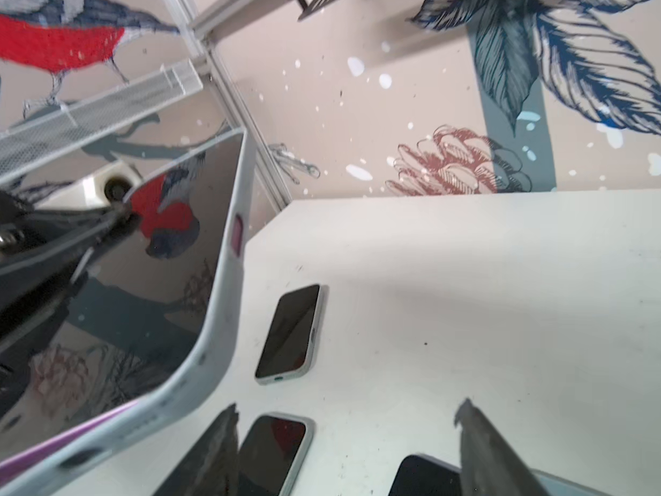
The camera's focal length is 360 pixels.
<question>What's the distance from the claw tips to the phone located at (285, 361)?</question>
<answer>0.378 meters in a straight line.</answer>
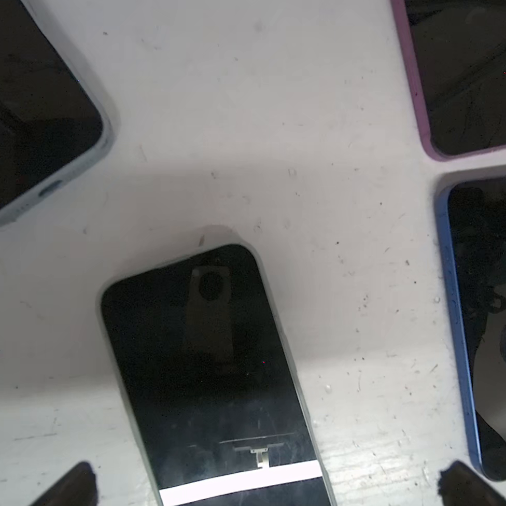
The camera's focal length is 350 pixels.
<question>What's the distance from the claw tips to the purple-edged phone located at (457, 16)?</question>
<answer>0.225 meters in a straight line.</answer>
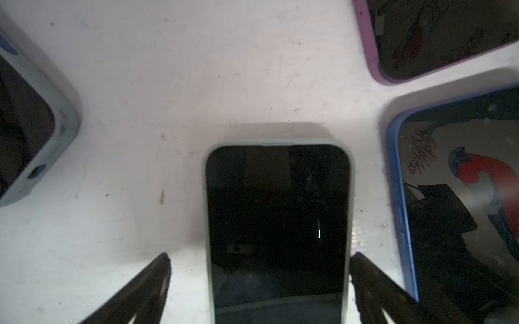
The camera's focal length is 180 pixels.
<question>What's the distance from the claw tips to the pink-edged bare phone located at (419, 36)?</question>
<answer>0.126 meters in a straight line.</answer>
